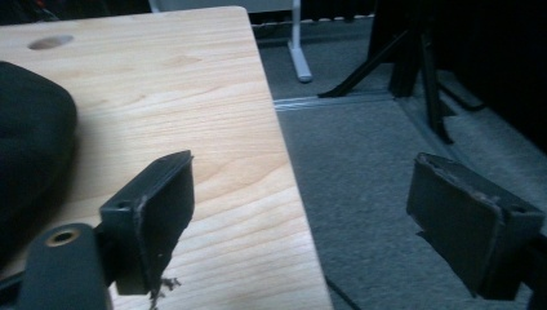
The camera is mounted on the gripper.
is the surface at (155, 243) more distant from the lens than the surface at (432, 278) no
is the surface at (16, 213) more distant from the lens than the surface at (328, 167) no
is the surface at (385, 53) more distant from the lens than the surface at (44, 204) yes
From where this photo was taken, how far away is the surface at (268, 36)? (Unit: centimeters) Roughly 188.6 cm from the viewpoint.
